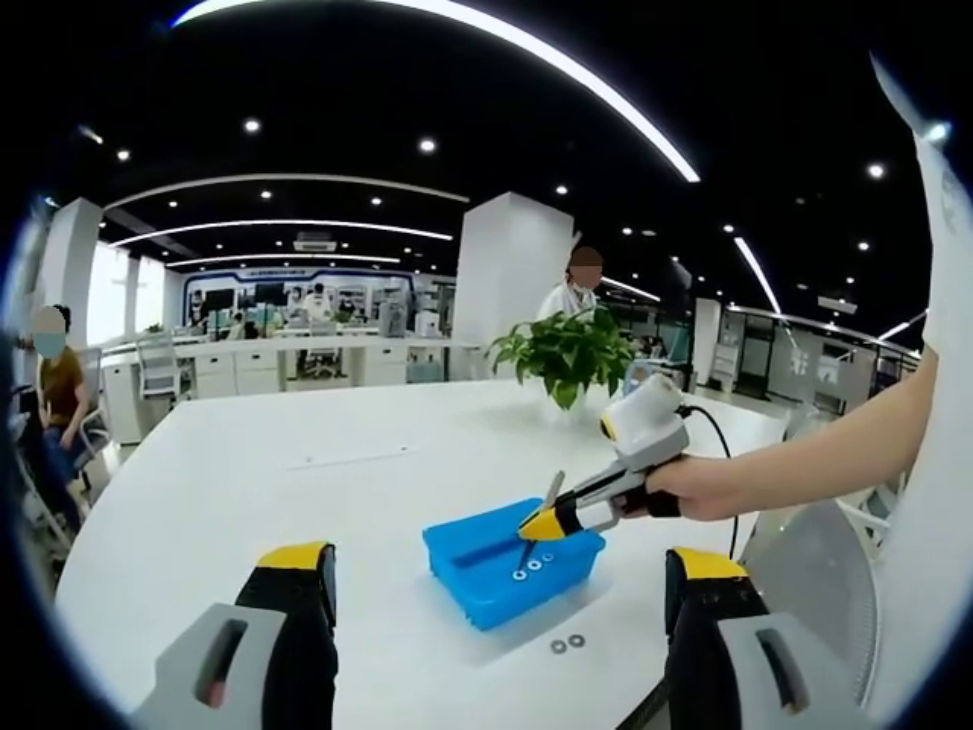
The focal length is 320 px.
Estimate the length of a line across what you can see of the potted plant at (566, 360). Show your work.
Physical span: about 32.2 cm
Endpoints: (516, 374), (628, 344)
Span in the image = sqrt((628 - 516)^2 + (374 - 344)^2) = 116 px
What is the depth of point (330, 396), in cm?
93.1
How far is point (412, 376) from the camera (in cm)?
374.3
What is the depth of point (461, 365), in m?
3.717
